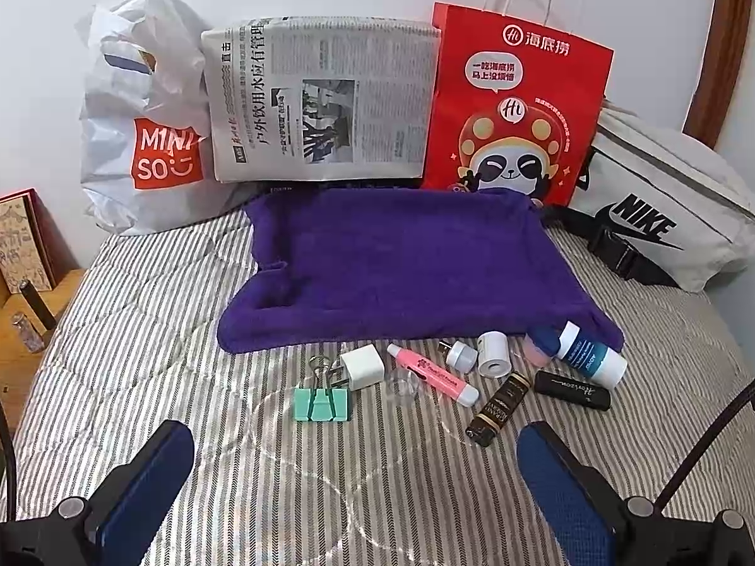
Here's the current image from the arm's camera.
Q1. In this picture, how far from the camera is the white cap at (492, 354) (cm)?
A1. 31.5

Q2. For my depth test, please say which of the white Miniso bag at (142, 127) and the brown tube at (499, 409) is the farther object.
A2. white Miniso bag

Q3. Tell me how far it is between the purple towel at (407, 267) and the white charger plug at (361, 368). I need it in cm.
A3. 15.5

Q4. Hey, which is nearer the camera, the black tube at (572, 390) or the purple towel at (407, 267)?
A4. black tube

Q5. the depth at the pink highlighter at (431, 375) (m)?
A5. 0.317

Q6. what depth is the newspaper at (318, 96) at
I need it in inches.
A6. 15.7

